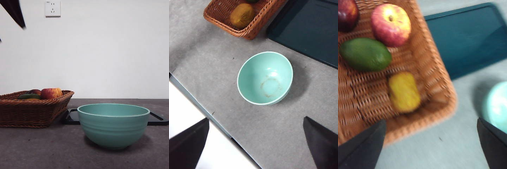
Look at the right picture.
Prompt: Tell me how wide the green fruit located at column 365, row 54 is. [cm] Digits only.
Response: 5.8

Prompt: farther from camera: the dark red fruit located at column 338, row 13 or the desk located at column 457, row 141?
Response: desk

